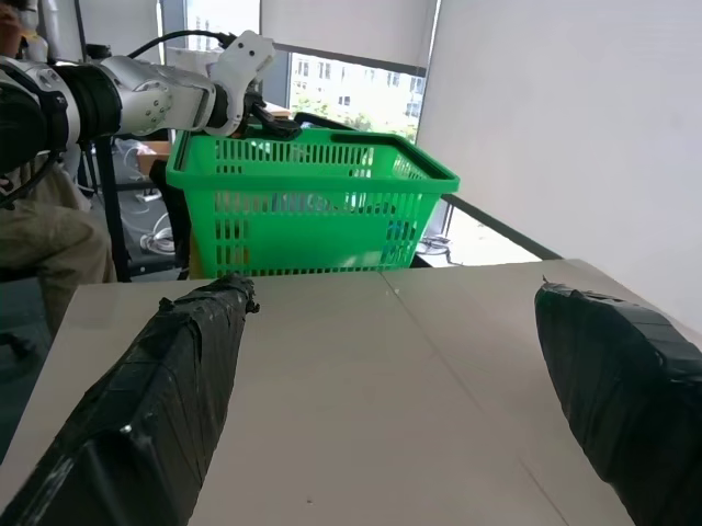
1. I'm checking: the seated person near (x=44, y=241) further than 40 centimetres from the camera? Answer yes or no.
Yes.
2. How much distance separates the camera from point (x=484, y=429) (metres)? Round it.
0.38 metres.
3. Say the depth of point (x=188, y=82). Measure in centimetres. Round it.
42 centimetres.
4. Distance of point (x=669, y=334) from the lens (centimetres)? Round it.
7 centimetres.
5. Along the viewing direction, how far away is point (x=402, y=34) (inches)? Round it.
50 inches.
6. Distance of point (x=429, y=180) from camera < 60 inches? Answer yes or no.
Yes.
